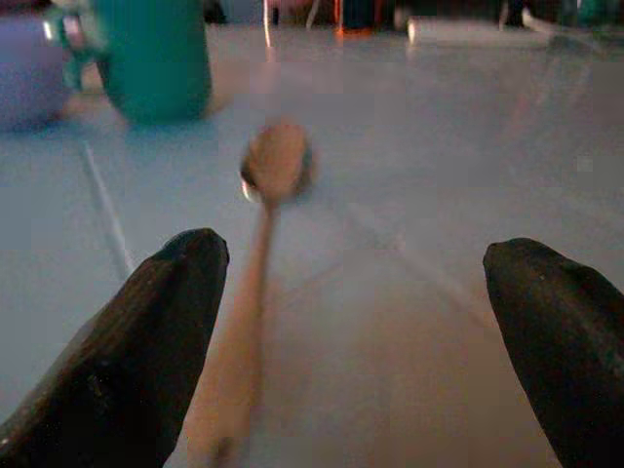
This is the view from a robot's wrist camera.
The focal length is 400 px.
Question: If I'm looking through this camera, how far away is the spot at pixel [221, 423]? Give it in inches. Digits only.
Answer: 4.1

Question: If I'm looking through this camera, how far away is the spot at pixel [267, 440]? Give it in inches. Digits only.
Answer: 4.0

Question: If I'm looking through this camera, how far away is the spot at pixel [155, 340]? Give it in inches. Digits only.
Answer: 2.5

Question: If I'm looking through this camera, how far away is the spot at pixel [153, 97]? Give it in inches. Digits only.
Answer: 10.0

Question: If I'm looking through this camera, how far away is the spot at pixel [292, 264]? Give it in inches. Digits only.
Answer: 6.2

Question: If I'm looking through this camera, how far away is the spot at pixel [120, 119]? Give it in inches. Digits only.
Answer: 12.1

